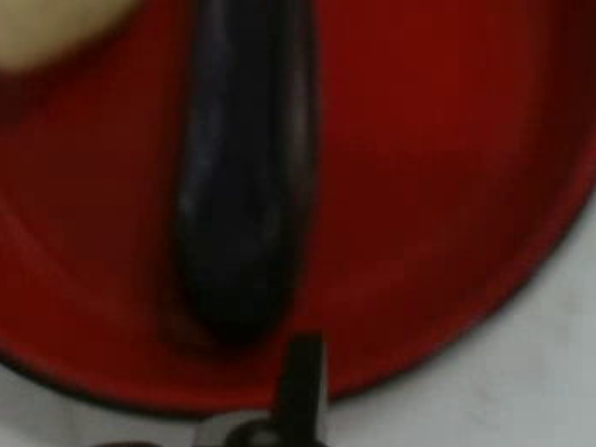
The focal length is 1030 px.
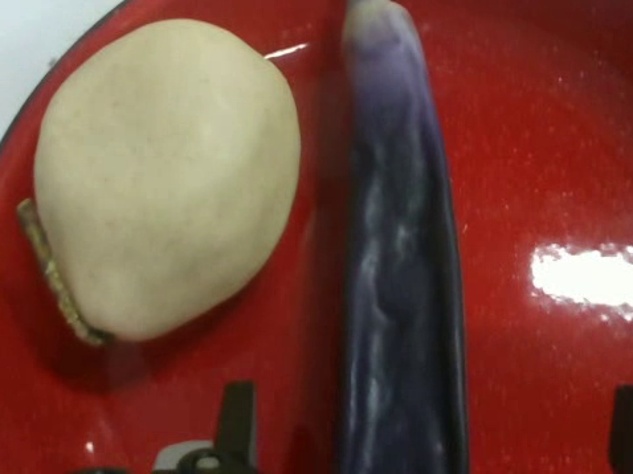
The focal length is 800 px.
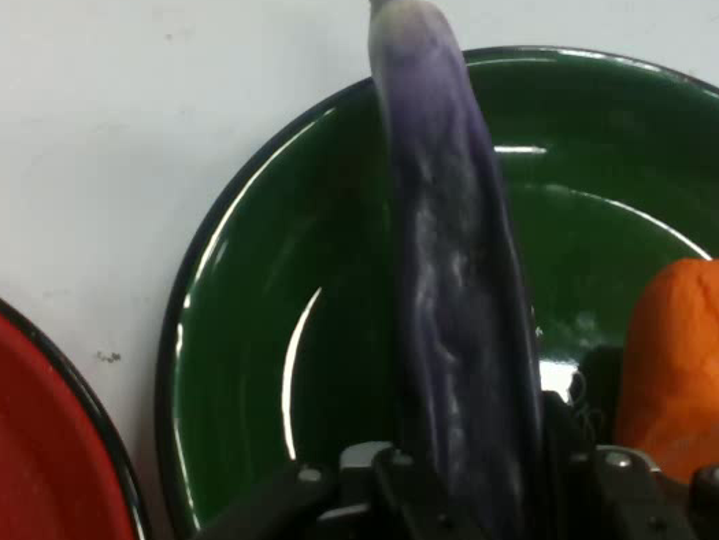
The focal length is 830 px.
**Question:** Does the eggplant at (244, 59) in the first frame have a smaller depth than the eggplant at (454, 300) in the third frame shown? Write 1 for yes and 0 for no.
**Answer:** 0

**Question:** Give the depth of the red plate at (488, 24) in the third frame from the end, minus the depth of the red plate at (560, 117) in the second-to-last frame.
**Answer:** 6.5cm

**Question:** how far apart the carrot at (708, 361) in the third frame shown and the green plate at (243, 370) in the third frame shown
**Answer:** 12.1cm

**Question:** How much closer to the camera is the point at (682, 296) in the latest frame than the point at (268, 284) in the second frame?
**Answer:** 4.6cm

